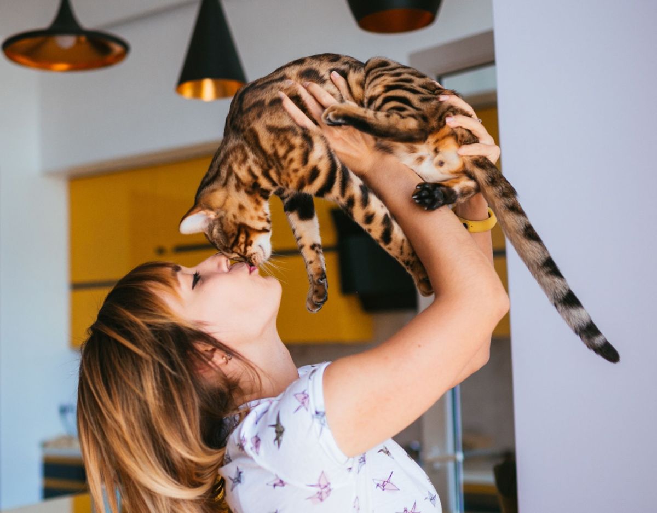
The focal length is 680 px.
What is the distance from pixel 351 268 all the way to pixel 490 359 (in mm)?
683

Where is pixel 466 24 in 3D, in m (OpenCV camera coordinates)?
(0.54, -0.91, 2.64)

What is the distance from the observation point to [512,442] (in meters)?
2.53

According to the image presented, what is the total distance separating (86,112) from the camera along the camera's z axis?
3.85m

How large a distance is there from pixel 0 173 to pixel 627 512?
3678mm

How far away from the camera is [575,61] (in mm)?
1338

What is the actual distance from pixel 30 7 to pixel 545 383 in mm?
3321

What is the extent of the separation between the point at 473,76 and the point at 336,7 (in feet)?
3.31

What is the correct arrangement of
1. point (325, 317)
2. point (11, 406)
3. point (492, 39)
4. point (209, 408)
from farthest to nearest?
point (11, 406), point (325, 317), point (492, 39), point (209, 408)

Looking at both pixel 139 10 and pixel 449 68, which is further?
pixel 139 10

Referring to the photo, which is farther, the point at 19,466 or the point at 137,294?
the point at 19,466

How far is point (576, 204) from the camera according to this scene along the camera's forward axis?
4.36ft

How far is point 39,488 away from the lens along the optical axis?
13.1ft

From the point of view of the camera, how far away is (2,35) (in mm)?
3799

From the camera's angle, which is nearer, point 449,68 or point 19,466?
point 449,68

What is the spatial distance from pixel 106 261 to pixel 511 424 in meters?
2.54

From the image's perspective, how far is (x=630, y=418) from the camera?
1.25 meters

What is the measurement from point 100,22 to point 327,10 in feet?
4.63

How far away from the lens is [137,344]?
927 mm

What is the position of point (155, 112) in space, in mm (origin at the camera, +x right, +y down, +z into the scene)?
(-899, -749, 3520)

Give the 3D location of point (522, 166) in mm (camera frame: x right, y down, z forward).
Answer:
(401, -186, 1399)

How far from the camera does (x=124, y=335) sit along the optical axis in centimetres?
94

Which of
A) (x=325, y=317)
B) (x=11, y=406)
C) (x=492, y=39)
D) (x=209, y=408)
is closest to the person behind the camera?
(x=209, y=408)
